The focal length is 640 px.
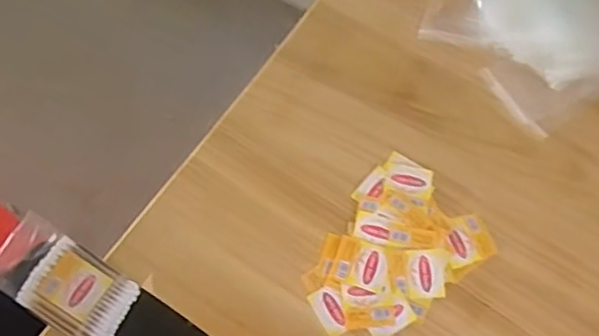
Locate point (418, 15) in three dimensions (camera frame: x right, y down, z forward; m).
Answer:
(0.112, -0.143, 0.616)

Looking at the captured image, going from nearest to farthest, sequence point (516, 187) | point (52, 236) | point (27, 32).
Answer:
point (52, 236)
point (516, 187)
point (27, 32)

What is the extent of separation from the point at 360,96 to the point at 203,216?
17.9 cm

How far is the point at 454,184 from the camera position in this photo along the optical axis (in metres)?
0.551

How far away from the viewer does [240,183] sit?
21.29 inches

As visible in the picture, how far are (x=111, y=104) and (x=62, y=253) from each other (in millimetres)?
943

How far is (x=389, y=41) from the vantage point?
0.605 metres

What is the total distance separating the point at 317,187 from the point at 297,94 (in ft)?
0.291

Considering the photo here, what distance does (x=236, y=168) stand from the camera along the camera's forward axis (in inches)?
21.45

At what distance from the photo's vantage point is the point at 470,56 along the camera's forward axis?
597mm

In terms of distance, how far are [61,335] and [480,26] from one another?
0.453m

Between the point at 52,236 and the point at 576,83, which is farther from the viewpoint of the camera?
the point at 576,83

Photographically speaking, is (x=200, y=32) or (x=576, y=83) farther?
(x=200, y=32)

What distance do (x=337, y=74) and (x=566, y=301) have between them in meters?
0.274

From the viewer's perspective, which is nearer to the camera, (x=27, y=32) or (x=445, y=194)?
(x=445, y=194)

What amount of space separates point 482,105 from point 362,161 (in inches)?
4.73

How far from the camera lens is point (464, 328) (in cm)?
49.9

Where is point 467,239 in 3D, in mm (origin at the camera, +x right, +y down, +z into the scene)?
(137, 59, 527)

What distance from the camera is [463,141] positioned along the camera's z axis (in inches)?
22.32

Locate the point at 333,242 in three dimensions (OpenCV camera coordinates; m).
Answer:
(0.028, 0.061, 0.522)

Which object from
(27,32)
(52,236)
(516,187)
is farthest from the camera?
(27,32)

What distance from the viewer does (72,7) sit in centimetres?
136.5

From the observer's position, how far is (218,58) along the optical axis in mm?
1397
